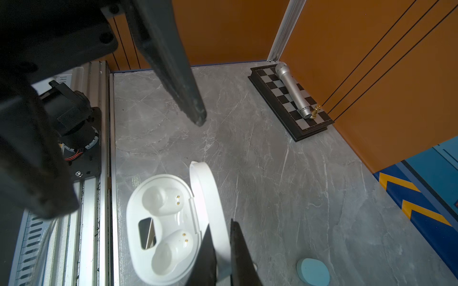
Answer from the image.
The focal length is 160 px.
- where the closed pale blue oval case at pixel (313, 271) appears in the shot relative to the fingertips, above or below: below
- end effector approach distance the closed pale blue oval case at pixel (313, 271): 0.114 m
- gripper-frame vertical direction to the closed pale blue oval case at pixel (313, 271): down
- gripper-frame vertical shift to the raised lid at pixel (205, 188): 0.029 m up
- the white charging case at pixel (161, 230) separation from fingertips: 0.039 m
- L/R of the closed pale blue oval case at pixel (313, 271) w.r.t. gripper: right
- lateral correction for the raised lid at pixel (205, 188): left
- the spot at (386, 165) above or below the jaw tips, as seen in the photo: above
